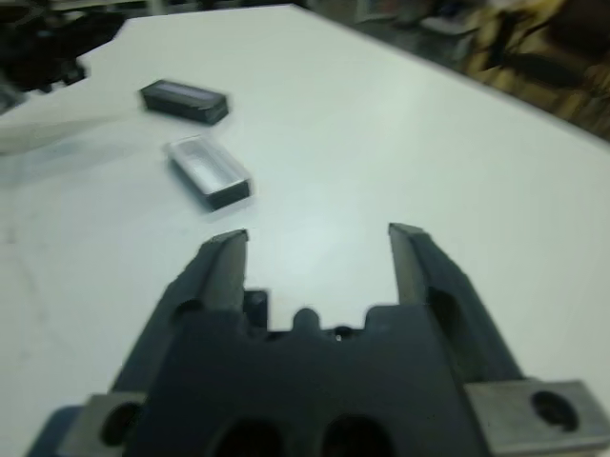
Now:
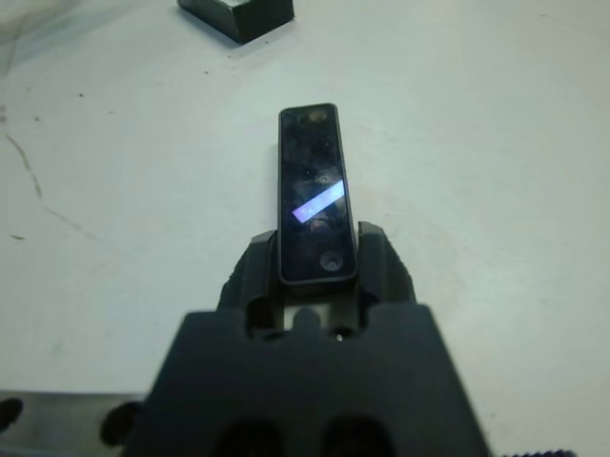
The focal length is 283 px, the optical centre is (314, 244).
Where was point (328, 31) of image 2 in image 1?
[273, 210]
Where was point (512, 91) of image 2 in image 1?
[375, 278]
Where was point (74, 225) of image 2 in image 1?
[71, 354]
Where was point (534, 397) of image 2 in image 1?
out of view
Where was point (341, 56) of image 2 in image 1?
[278, 233]
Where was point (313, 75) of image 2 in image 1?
[257, 247]
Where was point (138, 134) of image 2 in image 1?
[126, 280]
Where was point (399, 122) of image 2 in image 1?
[306, 293]
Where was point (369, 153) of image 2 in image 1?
[283, 316]
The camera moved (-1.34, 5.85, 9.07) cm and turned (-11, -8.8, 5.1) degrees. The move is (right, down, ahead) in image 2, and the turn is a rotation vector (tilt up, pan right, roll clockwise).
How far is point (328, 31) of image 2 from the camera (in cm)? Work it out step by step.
Match in image 1: (273, 210)
Lens distortion: small
With the camera's turn undone = (273, 210) rotated by (11, 8.8, -5.1) degrees = (311, 156)
Disparity in y = 156 - 31 = 125 px
Pixels from centre = 156 - 244 = -88 px
Depth = (focal length * move down - pixels from centre * move ahead) / disparity = (283 * 5.85 - (-88) * 9.07) / 125 = (1655.55 - (-798.16)) / 125 = 2453.71 / 125 = 19.6 cm
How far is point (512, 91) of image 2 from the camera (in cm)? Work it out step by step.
Match in image 1: (375, 278)
Lens distortion: small
With the camera's turn undone = (375, 278) rotated by (11, 8.8, -5.1) degrees = (423, 216)
Disparity in y = 216 - 91 = 125 px
Pixels from centre = 216 - 244 = -28 px
Depth = (focal length * move down - pixels from centre * move ahead) / disparity = (283 * 5.85 - (-28) * 9.07) / 125 = (1655.55 - (-253.96)) / 125 = 1909.51 / 125 = 15.3 cm
